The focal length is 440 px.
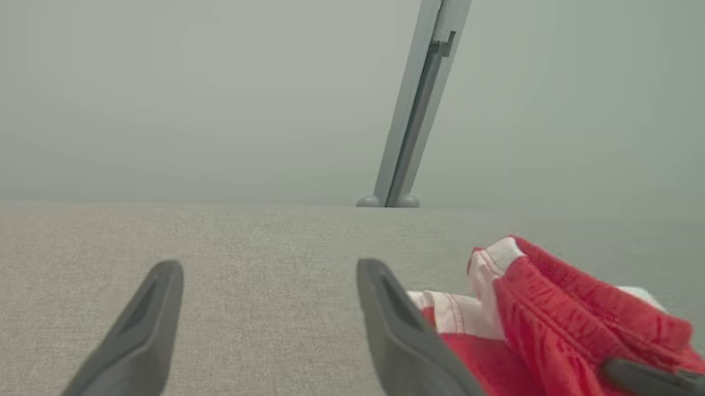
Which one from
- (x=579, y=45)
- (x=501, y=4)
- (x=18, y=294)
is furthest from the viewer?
(x=579, y=45)

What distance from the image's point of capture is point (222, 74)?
0.588m

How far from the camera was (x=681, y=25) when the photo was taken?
0.777m

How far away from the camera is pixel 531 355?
20.8 cm

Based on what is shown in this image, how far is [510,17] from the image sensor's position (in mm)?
689

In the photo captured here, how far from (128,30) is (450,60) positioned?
44.9cm

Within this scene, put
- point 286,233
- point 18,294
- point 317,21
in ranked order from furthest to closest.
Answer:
1. point 317,21
2. point 286,233
3. point 18,294

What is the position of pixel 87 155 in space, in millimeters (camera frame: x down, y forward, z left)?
(-62, 569, 369)

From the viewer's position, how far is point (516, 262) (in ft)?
0.767

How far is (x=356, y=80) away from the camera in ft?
2.156

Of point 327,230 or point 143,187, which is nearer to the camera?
point 327,230

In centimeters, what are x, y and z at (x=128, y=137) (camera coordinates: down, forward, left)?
(-8.6, 58.0, 31.0)

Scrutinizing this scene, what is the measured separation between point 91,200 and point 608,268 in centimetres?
62.9

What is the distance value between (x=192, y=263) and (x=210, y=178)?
0.382 m

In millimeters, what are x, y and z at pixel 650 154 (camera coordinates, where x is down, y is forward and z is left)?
(-75, 894, -534)

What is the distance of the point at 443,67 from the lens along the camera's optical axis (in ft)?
2.294

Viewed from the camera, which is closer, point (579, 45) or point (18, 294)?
point (18, 294)

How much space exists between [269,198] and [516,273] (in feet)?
1.669

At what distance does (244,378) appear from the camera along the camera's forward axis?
0.207 meters

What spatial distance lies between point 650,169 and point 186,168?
840 mm

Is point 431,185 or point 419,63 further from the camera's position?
point 431,185

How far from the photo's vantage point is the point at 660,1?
74.6cm

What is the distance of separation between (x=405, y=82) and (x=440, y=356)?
643 mm
